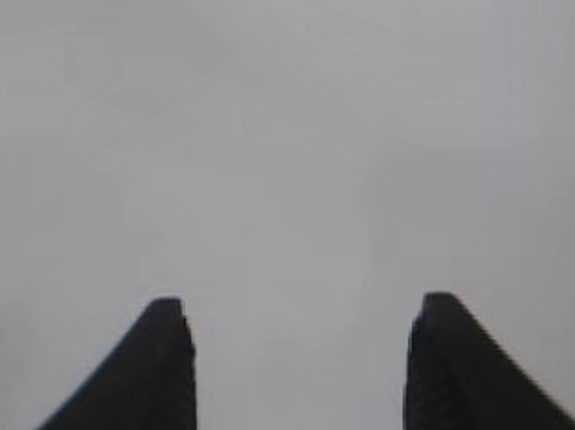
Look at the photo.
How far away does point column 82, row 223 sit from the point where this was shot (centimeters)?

31.5 cm.

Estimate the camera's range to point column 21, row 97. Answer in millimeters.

303 mm.

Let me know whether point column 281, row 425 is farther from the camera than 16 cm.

Yes.

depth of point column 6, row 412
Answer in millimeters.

322 mm.

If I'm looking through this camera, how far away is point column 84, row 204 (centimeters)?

31.4 cm.

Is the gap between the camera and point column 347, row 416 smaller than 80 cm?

Yes.

